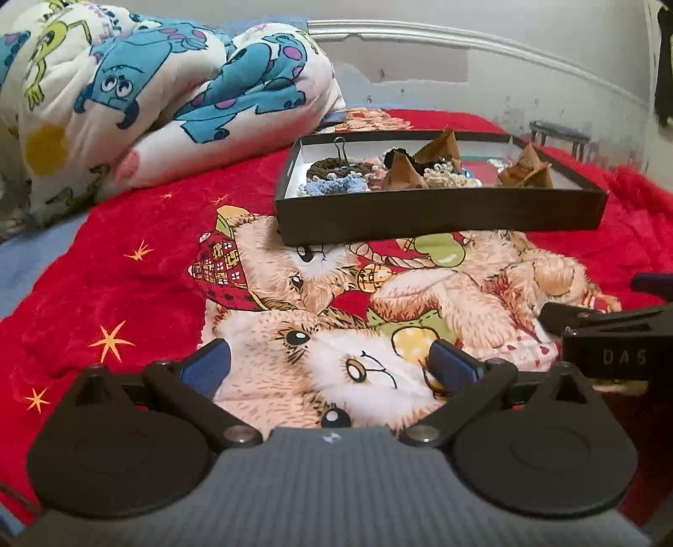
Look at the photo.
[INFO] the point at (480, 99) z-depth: 122 centimetres
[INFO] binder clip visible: yes
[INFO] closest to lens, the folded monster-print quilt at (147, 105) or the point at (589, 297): the point at (589, 297)
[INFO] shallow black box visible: yes
